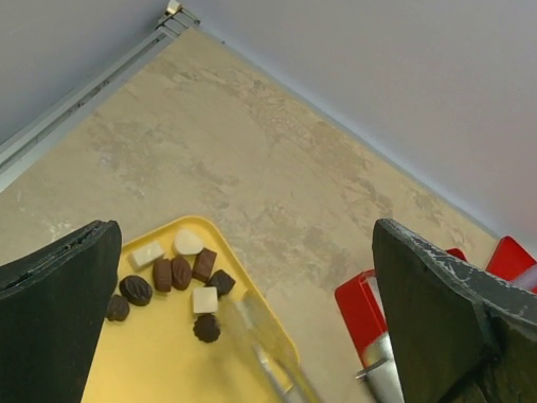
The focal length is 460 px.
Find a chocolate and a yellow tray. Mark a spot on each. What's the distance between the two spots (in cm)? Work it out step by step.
Chocolate: pixel (135, 288), depth ≈ 45.8 cm
Yellow tray: pixel (157, 365), depth ≈ 43.9 cm
Gap in the image plane ≈ 7.4 cm
Depth gap = 45.8 − 43.9 = 1.9 cm
Distance = √(gap in the image plane² + depth gap²) = √(7.4² + 1.9²) = 7.6 cm
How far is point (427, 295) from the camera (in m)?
0.099
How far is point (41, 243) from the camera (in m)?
0.459
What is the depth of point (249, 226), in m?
0.586
